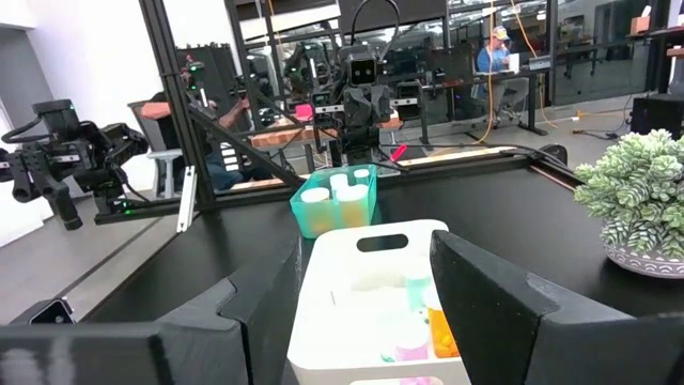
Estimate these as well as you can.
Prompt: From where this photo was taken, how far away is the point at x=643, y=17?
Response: Approx. 345.7 centimetres

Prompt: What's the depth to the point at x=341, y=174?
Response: Approx. 65.8 centimetres

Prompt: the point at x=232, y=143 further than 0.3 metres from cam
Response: Yes

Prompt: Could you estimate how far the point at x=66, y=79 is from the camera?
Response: Approx. 350.9 centimetres

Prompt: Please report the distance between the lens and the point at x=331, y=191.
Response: Approx. 69.4 centimetres

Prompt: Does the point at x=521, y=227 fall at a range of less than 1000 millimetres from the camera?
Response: Yes

